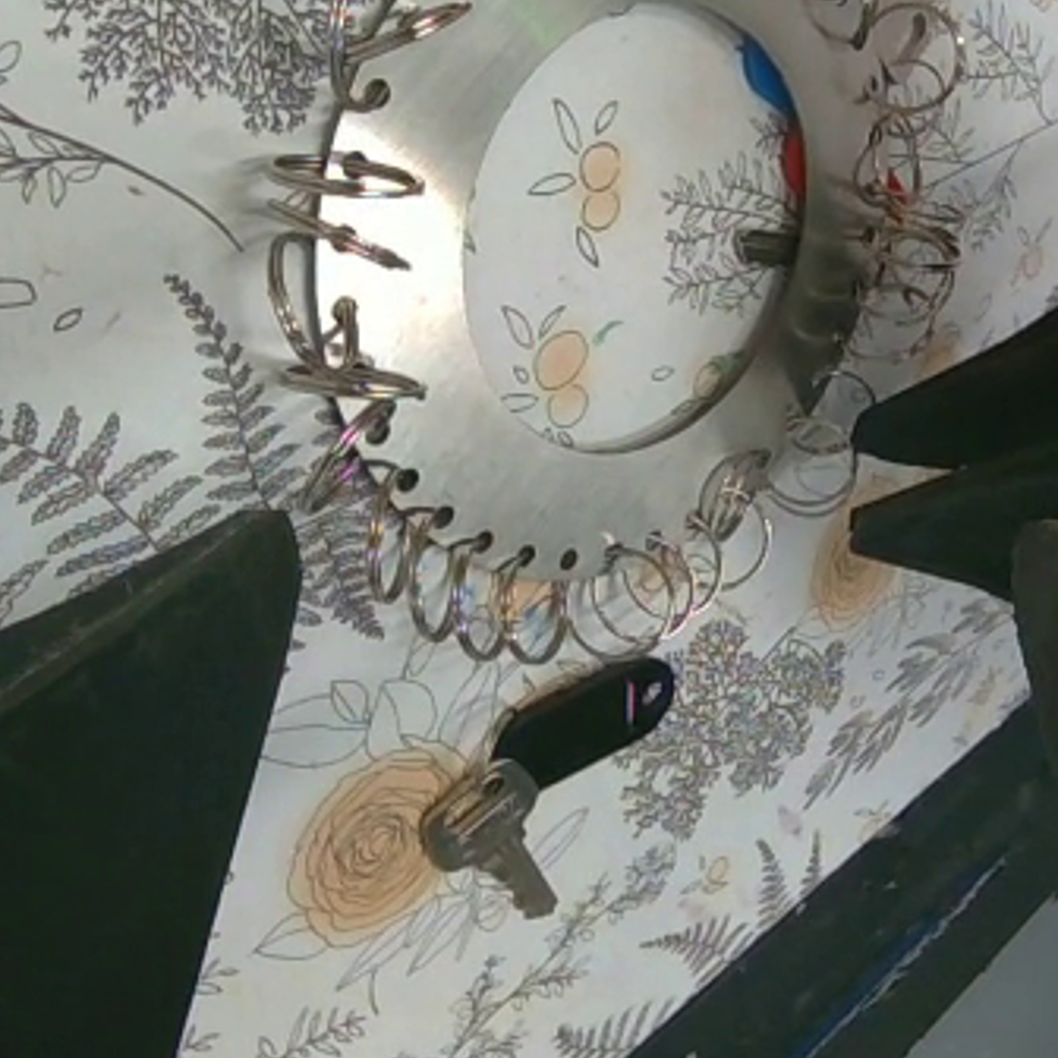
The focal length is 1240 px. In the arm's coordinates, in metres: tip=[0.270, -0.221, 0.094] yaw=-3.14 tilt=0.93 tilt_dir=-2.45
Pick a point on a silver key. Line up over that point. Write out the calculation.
Silver key: pixel (473, 829)
Spot straight below the gripper: (325, 398)
Error right in the picture: about 0.026 m
Error up in the picture: about -0.101 m
Picture right, in the arm's axes = (cos(yaw), sin(yaw)) = (cos(-3.14), sin(-3.14)) = (-1.000, -0.002)
Picture up, in the arm's axes = (-sin(yaw), cos(yaw)) = (0.002, -1.000)
Move = error right * picture right + error up * picture up = 0.026 * (-1.000, -0.002) + (-0.101) * (0.002, -1.000) = (-0.026, 0.101) m
New position = tip + move = (0.270, -0.221) + (-0.026, 0.101) = (0.244, -0.120) m
Distance to move = sqrt((-0.026)^2 + 0.101^2) = 0.104 m
Lined up to begin with (within 0.02 m)? 0.104 >= 0.02, so no
